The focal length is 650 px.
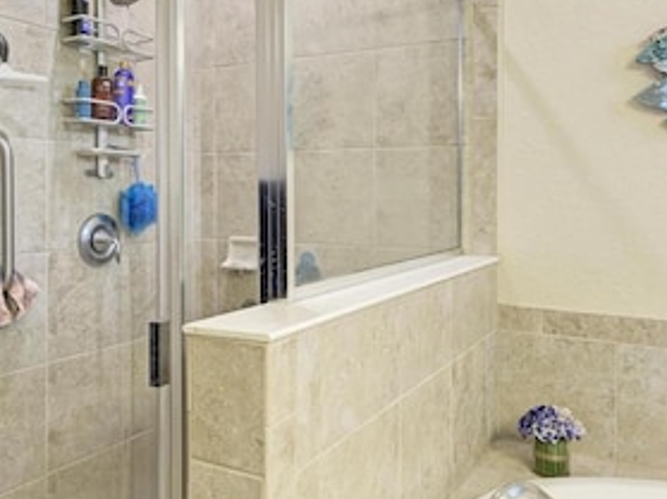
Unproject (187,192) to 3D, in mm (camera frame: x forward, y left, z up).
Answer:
(1314, 299, 121)

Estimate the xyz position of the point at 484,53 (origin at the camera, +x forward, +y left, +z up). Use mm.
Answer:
(2011, -466, 616)

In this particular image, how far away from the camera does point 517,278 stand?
2.04m

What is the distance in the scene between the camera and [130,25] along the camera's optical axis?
1.42 meters

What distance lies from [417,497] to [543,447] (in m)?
0.45

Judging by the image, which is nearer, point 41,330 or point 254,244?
point 254,244

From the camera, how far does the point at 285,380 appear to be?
104 centimetres

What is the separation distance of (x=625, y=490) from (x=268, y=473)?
3.55 feet

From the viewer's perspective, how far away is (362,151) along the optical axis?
5.53ft

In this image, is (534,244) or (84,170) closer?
(84,170)

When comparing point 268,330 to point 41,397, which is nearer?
point 268,330

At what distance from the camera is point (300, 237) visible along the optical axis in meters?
1.30

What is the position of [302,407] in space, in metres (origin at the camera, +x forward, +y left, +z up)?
(1.09, 0.05, -0.25)

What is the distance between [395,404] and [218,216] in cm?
56

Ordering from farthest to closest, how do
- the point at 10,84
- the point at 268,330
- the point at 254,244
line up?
1. the point at 10,84
2. the point at 254,244
3. the point at 268,330

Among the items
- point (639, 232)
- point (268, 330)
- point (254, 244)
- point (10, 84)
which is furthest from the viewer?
point (639, 232)

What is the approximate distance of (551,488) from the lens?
1711 mm

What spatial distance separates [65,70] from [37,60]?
0.09 metres

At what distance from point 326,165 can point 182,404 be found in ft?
1.93

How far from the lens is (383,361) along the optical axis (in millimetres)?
1361

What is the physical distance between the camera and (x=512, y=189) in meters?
2.02

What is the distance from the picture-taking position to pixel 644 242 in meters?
1.86

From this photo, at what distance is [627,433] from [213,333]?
4.55ft
